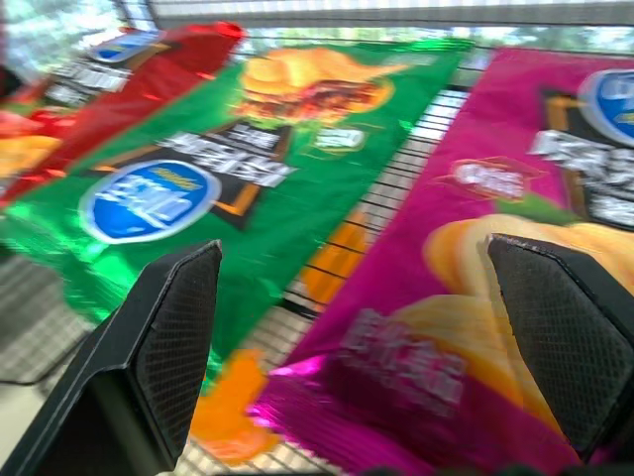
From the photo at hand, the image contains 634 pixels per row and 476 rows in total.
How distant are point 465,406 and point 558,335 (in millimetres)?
30

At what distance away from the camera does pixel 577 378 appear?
0.224 ft

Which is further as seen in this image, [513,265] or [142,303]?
[513,265]

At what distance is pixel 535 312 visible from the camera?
8.2cm

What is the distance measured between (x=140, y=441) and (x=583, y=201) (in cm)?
13.5

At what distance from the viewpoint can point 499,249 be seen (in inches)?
4.01

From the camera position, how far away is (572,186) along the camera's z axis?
0.410 ft

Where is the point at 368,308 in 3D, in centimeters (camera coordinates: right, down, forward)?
(1.6, 2.0, 11.0)

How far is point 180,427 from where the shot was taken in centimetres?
7.4

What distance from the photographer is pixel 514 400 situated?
0.09 metres

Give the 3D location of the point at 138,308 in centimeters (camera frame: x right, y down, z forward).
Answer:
(-3.0, 1.2, 6.7)

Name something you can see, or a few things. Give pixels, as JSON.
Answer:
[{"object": "green bag", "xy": [249, 169]}]

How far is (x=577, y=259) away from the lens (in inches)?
3.09

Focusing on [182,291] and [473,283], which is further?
[473,283]

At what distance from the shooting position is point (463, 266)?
113 mm

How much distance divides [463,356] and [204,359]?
0.208 ft

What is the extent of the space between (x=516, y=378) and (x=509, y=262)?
0.092 feet
